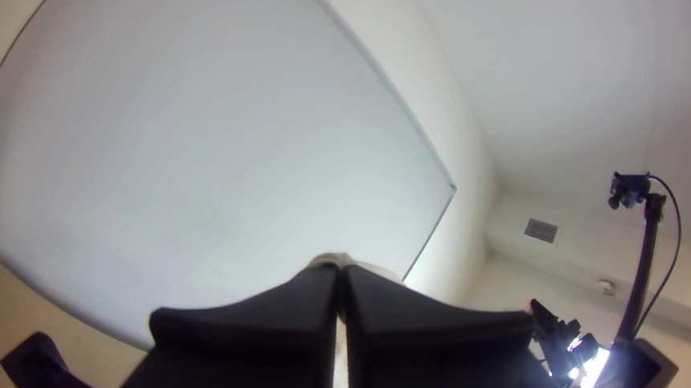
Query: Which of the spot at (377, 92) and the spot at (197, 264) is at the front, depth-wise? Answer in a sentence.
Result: That's the spot at (197, 264).
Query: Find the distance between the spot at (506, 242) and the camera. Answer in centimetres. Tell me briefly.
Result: Approximately 173.5 cm.
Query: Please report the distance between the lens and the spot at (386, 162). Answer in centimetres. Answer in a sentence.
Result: The depth is 107.6 cm.
